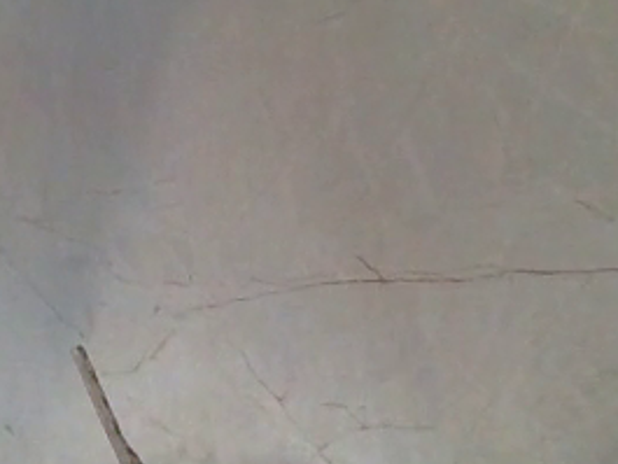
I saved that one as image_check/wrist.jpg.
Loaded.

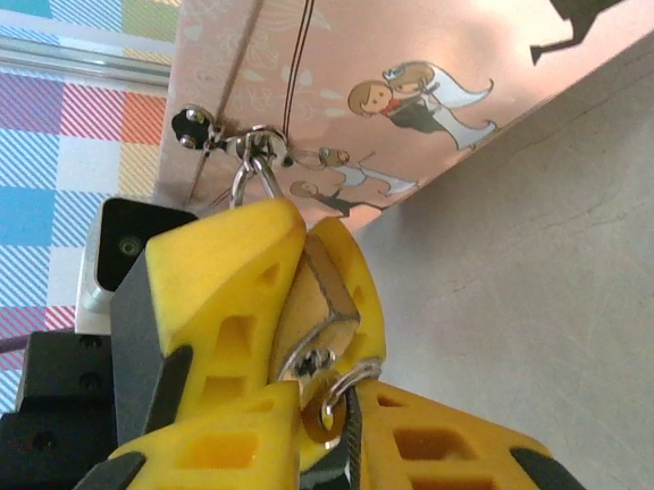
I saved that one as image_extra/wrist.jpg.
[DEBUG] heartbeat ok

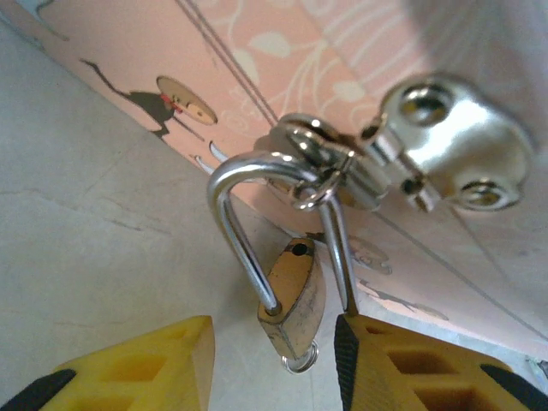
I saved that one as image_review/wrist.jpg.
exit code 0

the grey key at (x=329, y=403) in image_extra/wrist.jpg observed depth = 10.6 centimeters
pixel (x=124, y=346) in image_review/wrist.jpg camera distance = 7.3 centimeters
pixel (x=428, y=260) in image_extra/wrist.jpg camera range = 21.9 centimeters
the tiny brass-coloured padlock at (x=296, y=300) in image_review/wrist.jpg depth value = 9.4 centimeters
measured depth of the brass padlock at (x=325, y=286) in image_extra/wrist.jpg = 9.4 centimeters
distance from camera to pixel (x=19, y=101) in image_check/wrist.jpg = 28.9 centimeters
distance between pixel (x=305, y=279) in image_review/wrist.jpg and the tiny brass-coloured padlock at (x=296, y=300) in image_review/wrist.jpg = 0.7 centimeters
